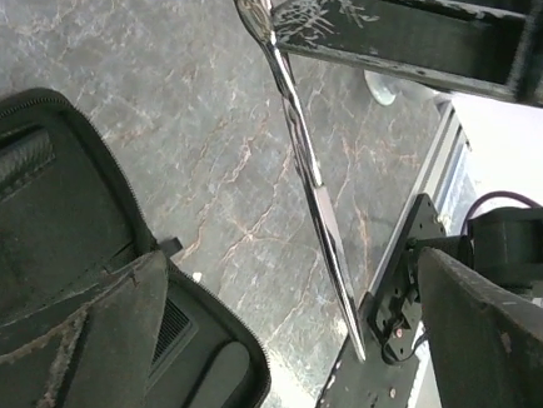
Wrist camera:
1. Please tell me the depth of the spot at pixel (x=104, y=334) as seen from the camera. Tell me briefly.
Roughly 9.9 centimetres.
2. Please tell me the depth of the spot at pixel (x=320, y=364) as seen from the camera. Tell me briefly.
Roughly 39.0 centimetres.
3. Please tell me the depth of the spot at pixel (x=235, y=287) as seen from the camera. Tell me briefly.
Roughly 33.7 centimetres.
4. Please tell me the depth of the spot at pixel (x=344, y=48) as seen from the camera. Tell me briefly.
Roughly 16.0 centimetres.
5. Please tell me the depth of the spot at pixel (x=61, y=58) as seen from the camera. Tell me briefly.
Roughly 27.0 centimetres.
